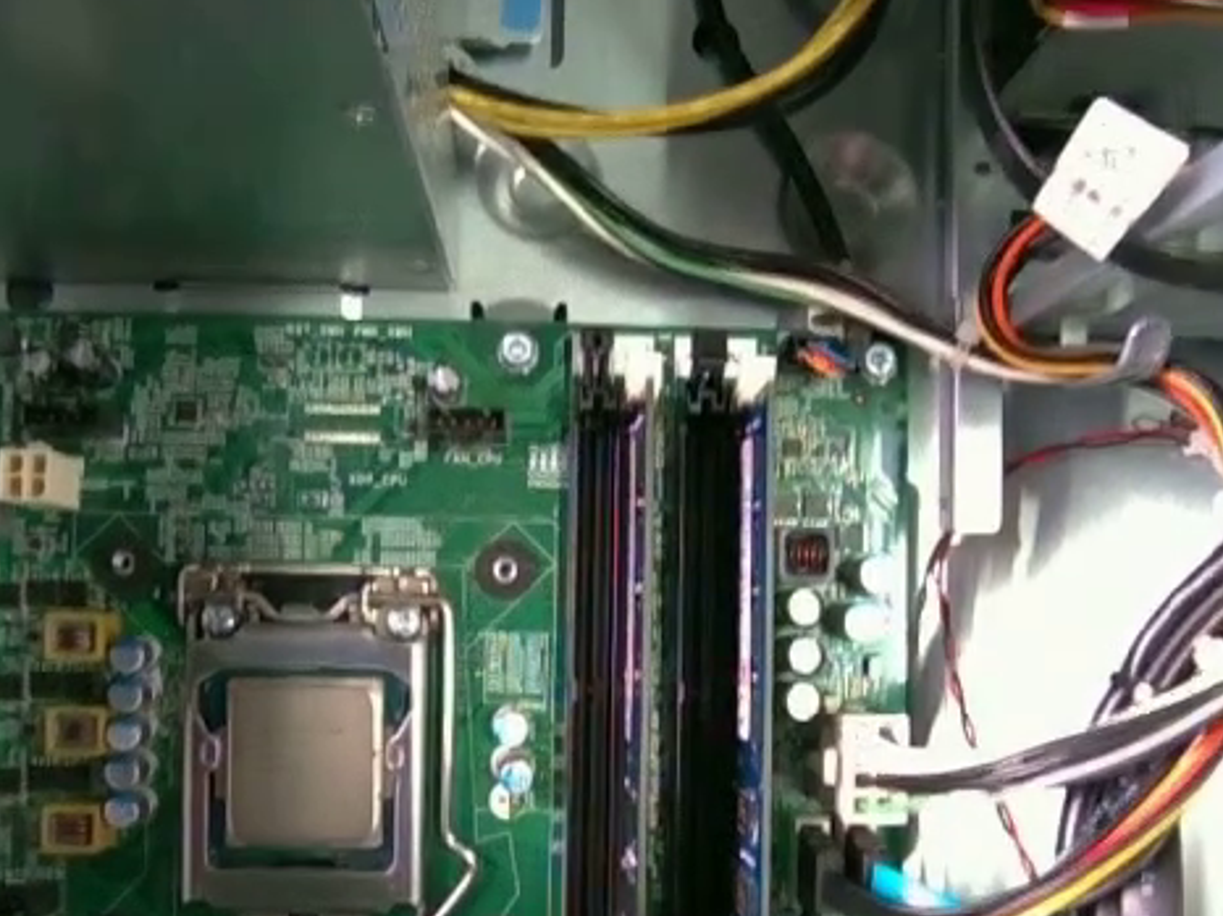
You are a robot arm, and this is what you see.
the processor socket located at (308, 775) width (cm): 3.0
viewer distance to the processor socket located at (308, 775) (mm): 199
